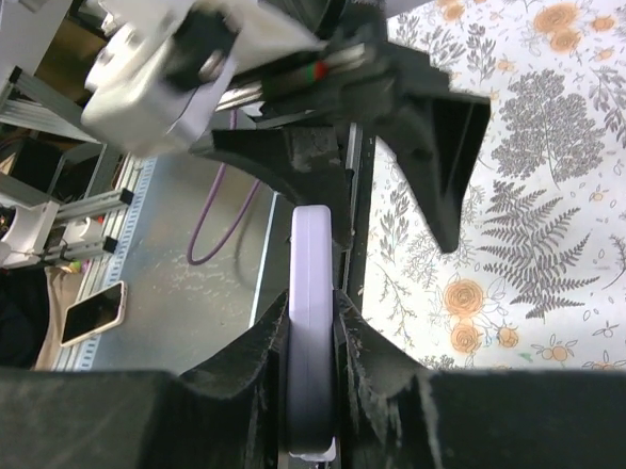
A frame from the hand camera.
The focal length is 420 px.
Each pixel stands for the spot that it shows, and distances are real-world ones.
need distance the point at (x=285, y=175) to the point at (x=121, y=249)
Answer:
67.6 centimeters
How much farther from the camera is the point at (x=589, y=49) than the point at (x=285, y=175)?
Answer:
24.0 centimeters
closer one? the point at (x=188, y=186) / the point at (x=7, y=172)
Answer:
the point at (x=188, y=186)
